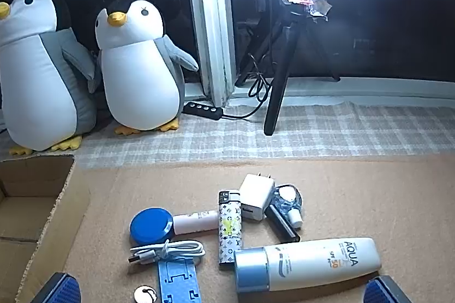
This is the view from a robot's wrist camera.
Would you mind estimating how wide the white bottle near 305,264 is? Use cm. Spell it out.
Four centimetres
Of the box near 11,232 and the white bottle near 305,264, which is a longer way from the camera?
The box
